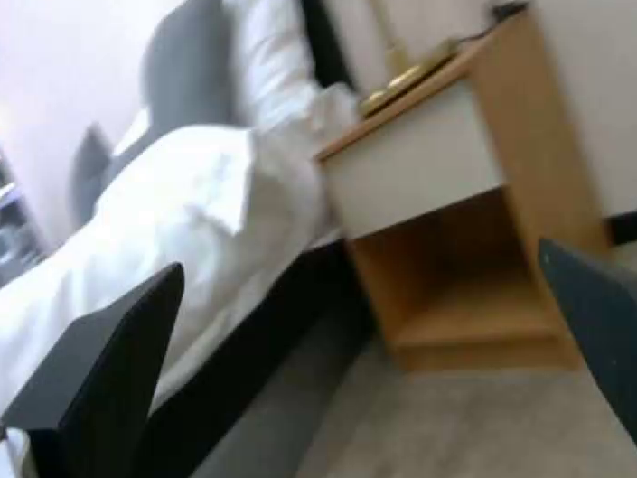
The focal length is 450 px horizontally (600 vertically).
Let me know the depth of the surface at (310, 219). 36.1 in
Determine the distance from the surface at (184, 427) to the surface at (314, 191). 16.5 in
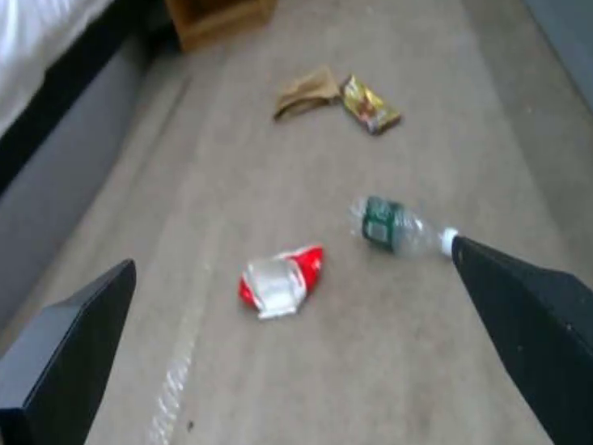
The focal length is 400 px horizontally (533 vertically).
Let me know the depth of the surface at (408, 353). 22.9 in
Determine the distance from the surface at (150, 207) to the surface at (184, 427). 22.0 in
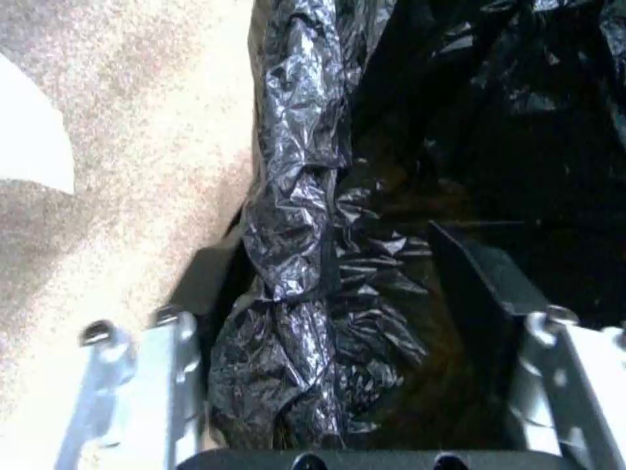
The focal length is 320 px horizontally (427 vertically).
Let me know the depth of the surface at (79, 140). 11.5 in
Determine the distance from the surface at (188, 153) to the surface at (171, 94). 1.9 in
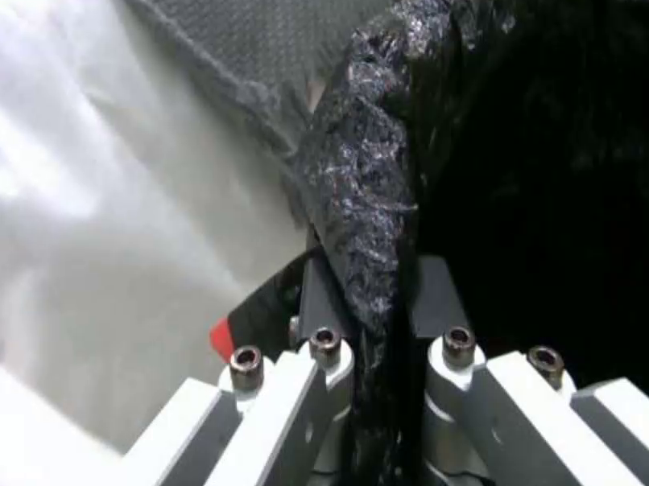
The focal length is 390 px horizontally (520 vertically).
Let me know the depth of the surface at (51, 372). 8.2 in
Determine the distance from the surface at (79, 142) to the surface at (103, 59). 1.6 in
